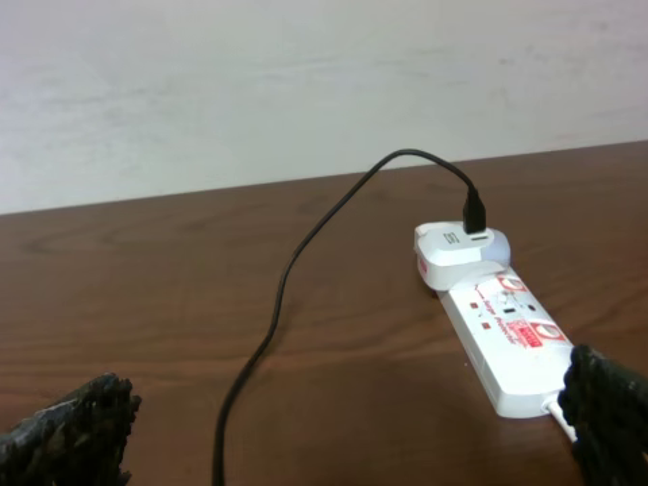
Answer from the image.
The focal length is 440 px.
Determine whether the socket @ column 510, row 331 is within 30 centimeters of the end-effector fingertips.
Yes
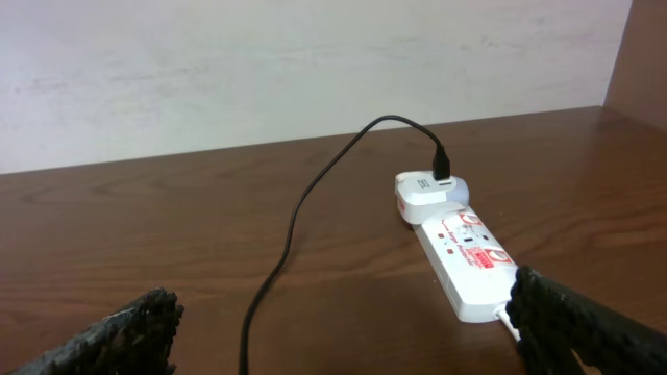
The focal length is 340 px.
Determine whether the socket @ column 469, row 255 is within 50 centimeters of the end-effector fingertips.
Yes
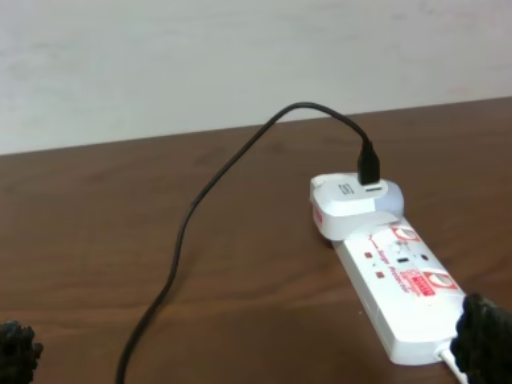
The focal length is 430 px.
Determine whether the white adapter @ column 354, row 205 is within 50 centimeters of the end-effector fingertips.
Yes
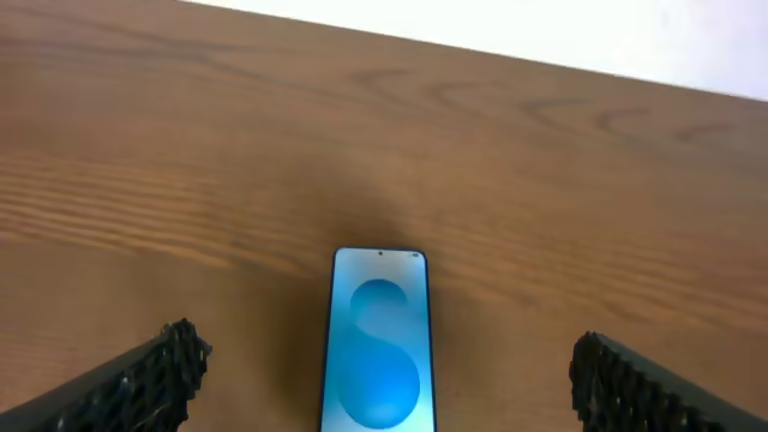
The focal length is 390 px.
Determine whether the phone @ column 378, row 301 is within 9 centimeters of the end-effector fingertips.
No
